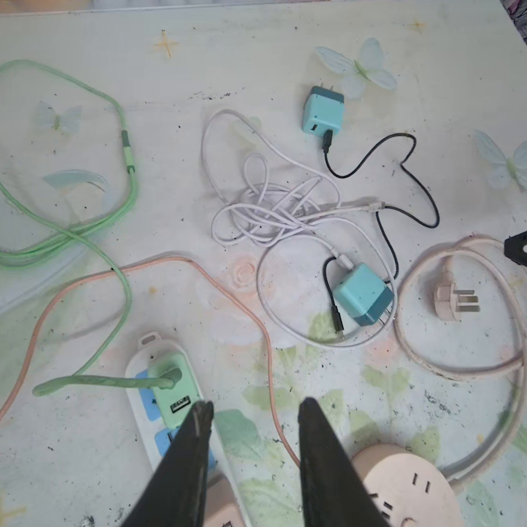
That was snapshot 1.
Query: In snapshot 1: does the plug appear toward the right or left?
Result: Right
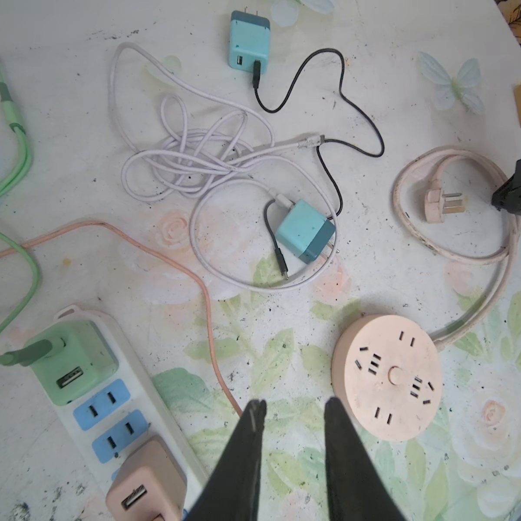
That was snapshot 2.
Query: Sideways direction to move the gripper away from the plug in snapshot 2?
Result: Left
